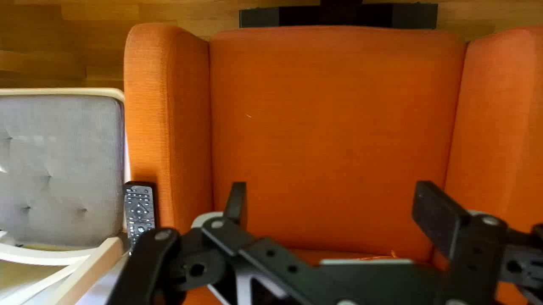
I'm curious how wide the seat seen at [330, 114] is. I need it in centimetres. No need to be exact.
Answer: 55 cm
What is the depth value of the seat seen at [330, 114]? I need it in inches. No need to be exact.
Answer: 28 in
